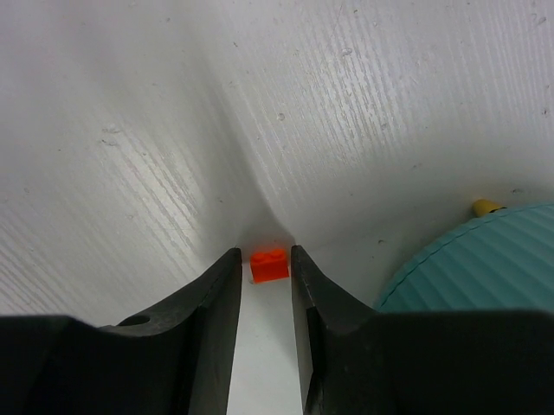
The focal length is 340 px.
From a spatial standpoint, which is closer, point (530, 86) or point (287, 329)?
point (530, 86)

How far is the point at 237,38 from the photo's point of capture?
11.7 cm

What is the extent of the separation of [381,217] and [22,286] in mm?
159

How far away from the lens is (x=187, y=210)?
0.460ft

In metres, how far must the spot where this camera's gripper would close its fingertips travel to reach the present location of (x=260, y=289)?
0.020

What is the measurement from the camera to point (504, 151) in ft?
0.467

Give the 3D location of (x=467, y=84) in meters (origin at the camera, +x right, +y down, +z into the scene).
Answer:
(0.072, -0.048, 0.130)

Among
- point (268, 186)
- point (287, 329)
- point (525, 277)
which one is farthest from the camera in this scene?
point (287, 329)

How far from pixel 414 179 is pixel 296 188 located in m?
0.050

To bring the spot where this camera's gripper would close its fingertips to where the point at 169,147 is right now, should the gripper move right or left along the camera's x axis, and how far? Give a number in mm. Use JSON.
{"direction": "left", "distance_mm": 36}

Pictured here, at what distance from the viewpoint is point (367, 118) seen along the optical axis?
132 mm

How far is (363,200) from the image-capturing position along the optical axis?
5.73 inches

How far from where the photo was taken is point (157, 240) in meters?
0.144

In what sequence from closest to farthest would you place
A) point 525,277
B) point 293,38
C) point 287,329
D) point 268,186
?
1. point 525,277
2. point 293,38
3. point 268,186
4. point 287,329

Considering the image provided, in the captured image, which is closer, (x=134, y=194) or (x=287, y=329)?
(x=134, y=194)

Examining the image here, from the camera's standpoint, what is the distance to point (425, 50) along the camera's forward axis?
0.405 feet

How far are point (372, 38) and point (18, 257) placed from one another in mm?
165

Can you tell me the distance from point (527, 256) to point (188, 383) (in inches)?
4.04

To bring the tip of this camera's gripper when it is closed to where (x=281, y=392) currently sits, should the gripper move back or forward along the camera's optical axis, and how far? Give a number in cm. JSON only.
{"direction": "forward", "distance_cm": 3.9}

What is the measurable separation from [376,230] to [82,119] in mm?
125

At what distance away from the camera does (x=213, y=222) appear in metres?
0.143

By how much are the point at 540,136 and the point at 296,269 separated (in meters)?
0.117

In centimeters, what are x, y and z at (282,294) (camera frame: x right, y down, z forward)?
(0.2, 4.0, 16.1)

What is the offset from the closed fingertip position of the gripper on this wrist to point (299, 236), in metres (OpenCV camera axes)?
(0.014, -0.008, 0.001)

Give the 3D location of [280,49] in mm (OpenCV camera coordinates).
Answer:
(0, -56, 119)

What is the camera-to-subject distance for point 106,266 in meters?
0.147
